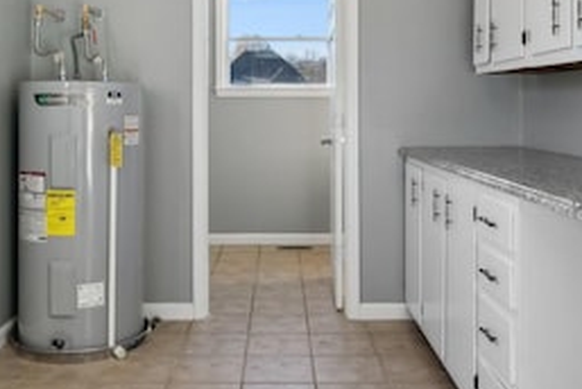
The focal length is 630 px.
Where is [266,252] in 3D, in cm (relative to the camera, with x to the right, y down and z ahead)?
(-21, 45, 522)

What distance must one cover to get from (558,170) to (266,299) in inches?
84.1

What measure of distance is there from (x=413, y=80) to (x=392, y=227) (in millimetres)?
829

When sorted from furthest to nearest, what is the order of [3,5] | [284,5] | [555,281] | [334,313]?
1. [284,5]
2. [334,313]
3. [3,5]
4. [555,281]

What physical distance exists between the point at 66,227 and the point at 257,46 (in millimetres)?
2866

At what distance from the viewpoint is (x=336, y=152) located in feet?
12.0

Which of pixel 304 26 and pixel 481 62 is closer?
pixel 481 62

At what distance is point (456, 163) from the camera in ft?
8.37

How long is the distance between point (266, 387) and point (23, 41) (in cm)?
216

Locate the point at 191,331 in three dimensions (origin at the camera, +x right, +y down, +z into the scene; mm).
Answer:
(-526, 701, 3405)

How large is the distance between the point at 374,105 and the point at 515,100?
79cm

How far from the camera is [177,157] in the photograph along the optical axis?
350 cm

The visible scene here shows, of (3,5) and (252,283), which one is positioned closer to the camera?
(3,5)

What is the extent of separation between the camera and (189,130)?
11.4 feet

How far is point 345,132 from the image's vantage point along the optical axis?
11.5 feet

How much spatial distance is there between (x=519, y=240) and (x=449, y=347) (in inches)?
35.7

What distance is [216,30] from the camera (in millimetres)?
5206

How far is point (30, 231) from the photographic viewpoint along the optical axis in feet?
9.64

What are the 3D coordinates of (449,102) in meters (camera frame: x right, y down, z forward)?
(0.88, -0.53, 3.50)

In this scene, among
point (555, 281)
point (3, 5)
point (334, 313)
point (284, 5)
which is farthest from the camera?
point (284, 5)

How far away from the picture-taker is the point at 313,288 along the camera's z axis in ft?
13.8

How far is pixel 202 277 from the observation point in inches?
141

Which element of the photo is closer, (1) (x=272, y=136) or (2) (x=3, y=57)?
(2) (x=3, y=57)
